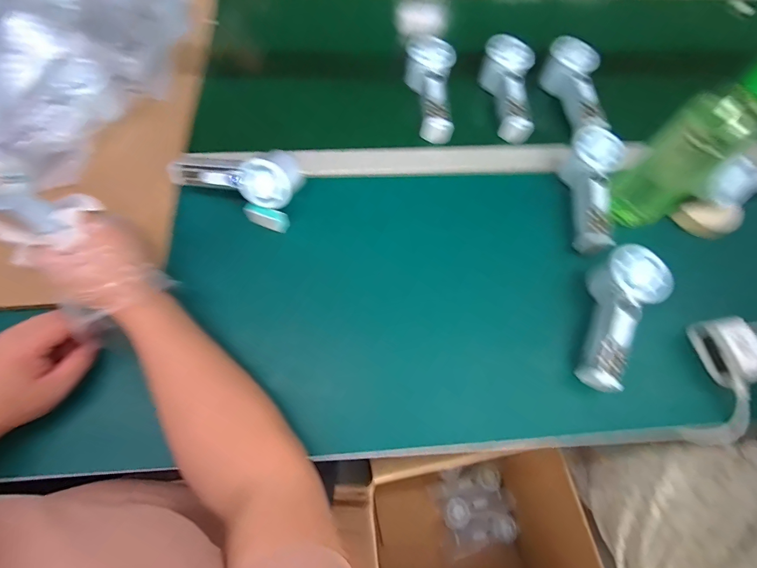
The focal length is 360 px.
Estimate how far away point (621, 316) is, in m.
0.371
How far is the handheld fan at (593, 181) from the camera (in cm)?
46.1
